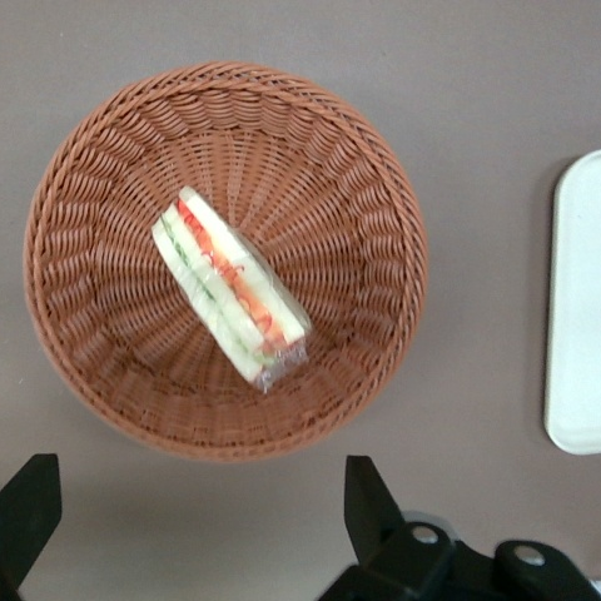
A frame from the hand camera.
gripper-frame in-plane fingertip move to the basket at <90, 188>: left 10.0 cm, up 10.6 cm
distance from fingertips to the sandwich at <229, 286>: 16.0 cm
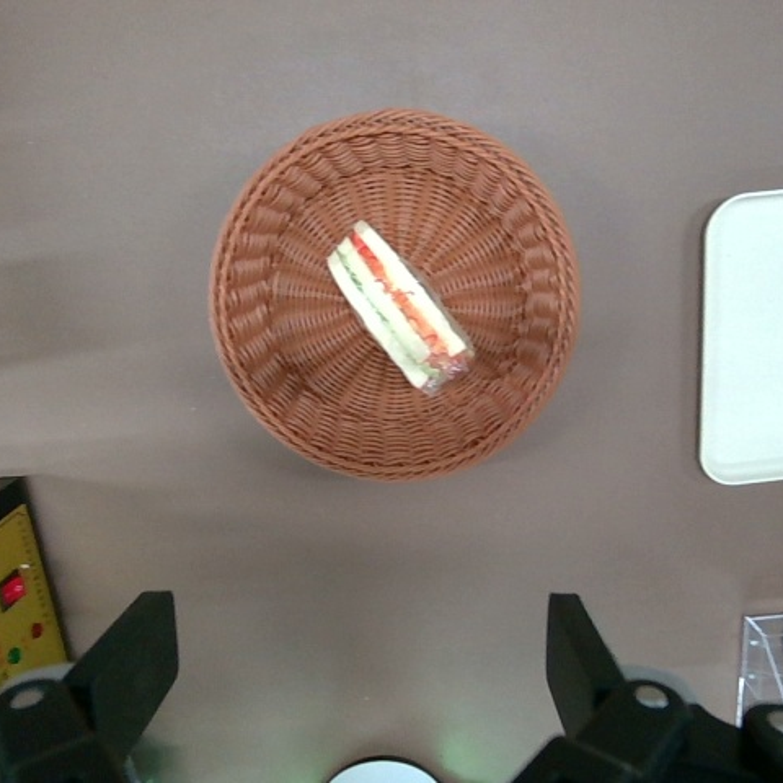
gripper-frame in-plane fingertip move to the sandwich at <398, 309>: right 0.3 cm, up 6.8 cm
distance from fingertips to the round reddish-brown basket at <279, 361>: 41.3 cm
